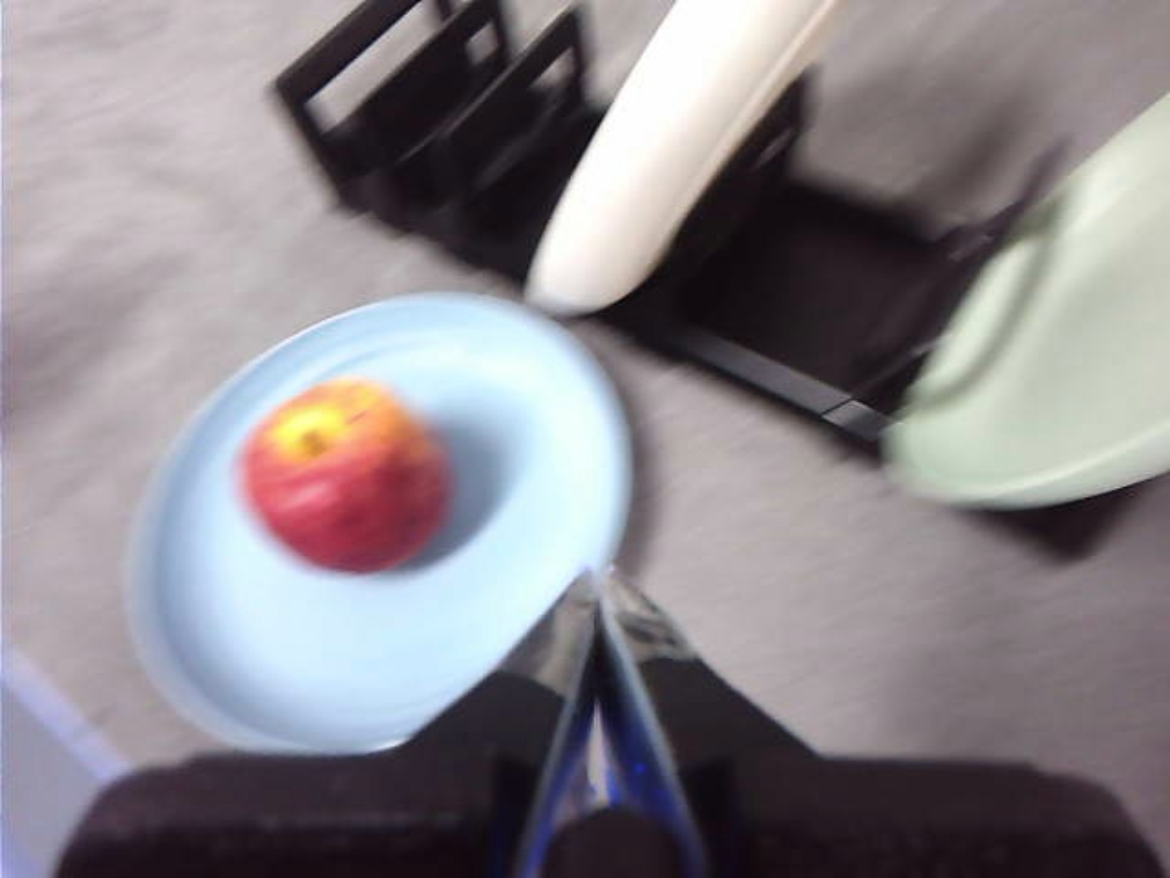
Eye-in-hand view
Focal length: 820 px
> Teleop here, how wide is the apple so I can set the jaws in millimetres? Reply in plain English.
Edge to edge, the apple spans 76 millimeters.
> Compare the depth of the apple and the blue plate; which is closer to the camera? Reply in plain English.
Checking the apple against the blue plate, the one with less depth is the apple.
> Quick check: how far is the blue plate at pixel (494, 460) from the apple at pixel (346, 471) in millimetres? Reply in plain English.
The distance from the blue plate to the apple is 84 millimeters.
